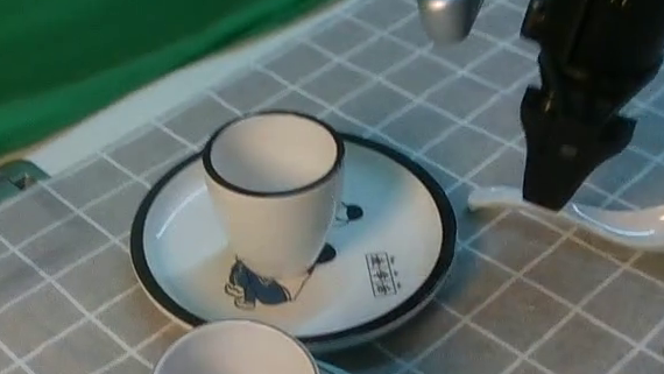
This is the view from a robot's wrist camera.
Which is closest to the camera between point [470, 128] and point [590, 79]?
Point [590, 79].
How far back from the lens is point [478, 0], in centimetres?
Around 50.8 centimetres.
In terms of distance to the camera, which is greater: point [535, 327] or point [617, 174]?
Point [617, 174].
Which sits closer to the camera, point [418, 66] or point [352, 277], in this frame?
Point [352, 277].
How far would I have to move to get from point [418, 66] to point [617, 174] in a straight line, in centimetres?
Around 17.3 centimetres.
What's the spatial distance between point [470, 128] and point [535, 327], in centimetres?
Around 18.4 centimetres.
